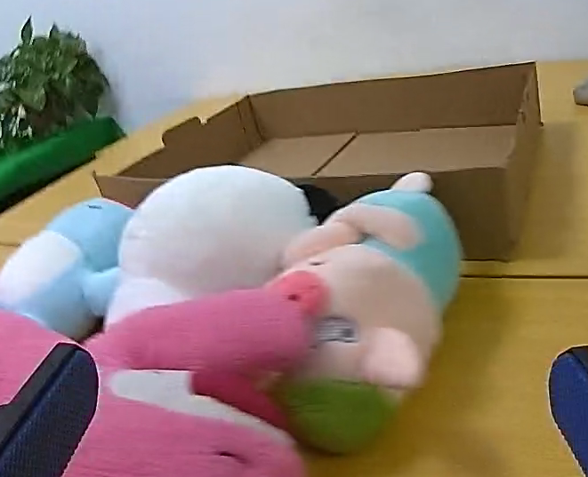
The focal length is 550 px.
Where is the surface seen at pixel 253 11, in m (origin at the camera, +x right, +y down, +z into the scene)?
(-0.104, -0.544, 1.250)

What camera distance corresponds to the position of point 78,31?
1516 millimetres

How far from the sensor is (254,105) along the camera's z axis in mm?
855

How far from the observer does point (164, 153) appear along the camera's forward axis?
2.314 feet

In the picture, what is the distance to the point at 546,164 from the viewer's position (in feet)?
1.852

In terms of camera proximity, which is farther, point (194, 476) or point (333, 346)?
point (333, 346)

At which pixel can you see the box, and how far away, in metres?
(420, 145), 0.704 metres

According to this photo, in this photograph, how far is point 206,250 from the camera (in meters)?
0.355

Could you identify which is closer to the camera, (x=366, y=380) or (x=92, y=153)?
(x=366, y=380)

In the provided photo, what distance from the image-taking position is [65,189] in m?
0.926

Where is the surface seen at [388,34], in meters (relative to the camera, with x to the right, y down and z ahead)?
(0.205, -0.448, 1.141)

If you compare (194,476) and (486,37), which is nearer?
(194,476)

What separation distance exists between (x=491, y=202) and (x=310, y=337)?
0.687 ft

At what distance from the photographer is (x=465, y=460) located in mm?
261

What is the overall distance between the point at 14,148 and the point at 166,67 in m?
0.532

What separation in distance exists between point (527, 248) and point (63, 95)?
1375mm

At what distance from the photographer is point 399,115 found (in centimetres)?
76.1

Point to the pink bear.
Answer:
[152, 465]

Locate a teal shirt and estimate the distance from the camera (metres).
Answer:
(433, 246), 0.332 metres

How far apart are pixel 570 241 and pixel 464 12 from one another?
2.618ft
